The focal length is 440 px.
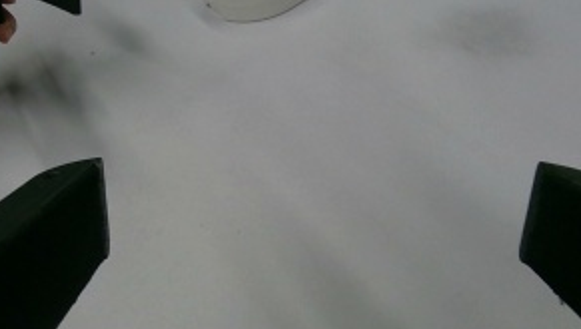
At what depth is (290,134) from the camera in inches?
10.88

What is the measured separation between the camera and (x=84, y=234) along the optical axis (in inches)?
3.22

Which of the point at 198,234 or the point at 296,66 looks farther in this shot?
the point at 296,66

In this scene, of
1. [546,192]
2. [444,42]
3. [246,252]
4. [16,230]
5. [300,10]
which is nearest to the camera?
[16,230]

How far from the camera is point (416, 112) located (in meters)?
0.27

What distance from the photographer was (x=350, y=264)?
22.2 cm

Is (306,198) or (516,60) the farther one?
(516,60)

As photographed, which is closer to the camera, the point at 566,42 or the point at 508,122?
the point at 508,122

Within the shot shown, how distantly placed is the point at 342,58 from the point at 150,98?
14.4 centimetres

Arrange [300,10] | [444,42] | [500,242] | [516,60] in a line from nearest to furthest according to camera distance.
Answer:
1. [500,242]
2. [516,60]
3. [444,42]
4. [300,10]

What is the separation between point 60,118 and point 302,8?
0.21 meters

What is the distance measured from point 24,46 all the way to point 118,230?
0.825 feet

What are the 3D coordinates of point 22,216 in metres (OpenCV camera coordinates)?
(-0.043, 0.008, 0.068)

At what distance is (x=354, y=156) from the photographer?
25.8cm

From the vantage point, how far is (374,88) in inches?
11.26

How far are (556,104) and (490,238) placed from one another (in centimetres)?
9.6

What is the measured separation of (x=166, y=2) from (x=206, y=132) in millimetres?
173

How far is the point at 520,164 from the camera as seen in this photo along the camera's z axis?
237mm

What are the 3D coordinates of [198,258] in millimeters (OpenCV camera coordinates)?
(-51, 51, 238)

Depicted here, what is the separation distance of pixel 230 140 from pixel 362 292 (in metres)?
0.13

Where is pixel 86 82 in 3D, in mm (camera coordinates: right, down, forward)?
(-167, -67, 344)

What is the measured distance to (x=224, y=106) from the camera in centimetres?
30.1

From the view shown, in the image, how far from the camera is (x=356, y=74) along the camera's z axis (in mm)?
296
